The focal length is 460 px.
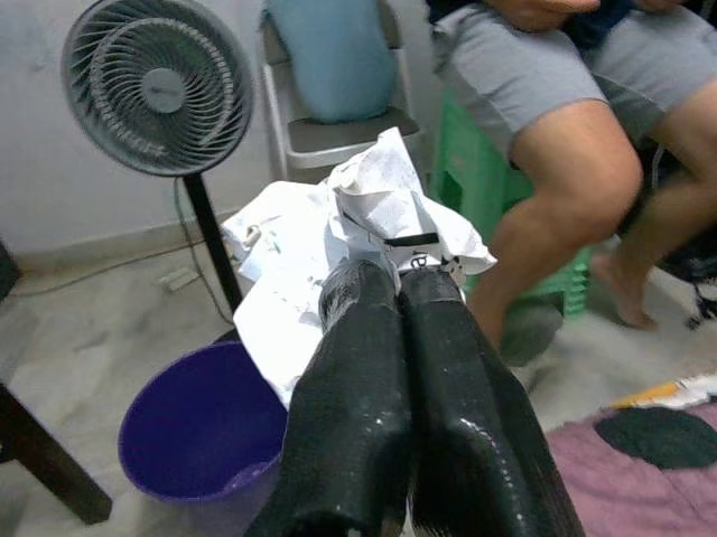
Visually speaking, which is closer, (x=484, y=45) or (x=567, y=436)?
(x=567, y=436)

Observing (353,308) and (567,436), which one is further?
(567,436)

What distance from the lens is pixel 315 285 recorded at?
119 mm

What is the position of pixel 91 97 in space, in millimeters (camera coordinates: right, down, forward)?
(-374, -237, 638)

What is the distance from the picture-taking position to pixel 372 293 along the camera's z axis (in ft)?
0.247

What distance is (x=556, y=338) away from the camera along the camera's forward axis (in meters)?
1.066

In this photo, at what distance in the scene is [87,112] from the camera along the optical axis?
64.2cm

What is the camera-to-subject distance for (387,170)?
0.320 feet

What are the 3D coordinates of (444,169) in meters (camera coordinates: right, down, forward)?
(0.212, -0.230, 1.091)

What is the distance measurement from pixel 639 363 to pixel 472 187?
533 millimetres

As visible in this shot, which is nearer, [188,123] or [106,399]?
[188,123]

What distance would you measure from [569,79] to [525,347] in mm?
610

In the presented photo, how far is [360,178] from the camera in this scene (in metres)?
0.096

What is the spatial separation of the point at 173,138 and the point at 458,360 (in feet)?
2.383

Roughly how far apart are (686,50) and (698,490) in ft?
2.182

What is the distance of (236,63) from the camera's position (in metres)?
0.676

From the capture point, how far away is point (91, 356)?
3.902ft

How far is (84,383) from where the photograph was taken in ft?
3.651

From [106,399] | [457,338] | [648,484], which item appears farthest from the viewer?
[106,399]

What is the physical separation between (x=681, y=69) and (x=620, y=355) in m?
0.593

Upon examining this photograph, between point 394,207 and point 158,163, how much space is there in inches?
27.21

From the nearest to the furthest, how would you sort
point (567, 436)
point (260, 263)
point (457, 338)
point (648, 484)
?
point (457, 338)
point (260, 263)
point (648, 484)
point (567, 436)

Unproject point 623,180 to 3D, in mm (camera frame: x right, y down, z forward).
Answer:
(356, -112, 598)
